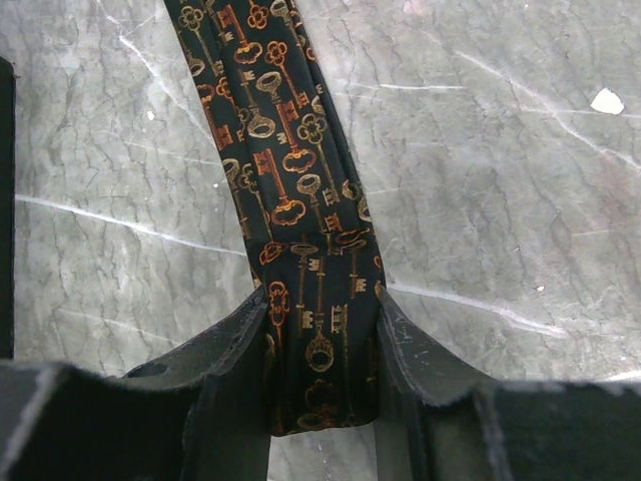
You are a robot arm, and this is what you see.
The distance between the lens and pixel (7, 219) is 20.4 cm.
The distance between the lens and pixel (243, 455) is 9.1 cm.
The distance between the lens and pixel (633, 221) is 13.5 cm.
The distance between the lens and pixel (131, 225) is 18.8 cm.
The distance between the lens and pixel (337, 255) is 14.4 cm.
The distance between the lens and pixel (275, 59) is 17.6 cm.
